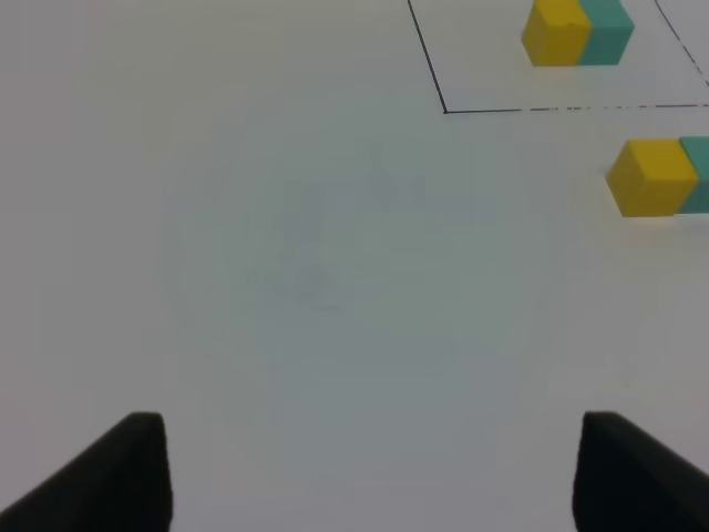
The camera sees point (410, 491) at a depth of 36cm.
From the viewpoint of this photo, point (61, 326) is 40cm away.
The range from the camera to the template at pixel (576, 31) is 57cm.
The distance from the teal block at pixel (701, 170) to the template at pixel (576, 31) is 17cm.
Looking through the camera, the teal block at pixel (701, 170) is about 47cm away.
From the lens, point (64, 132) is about 50cm away.
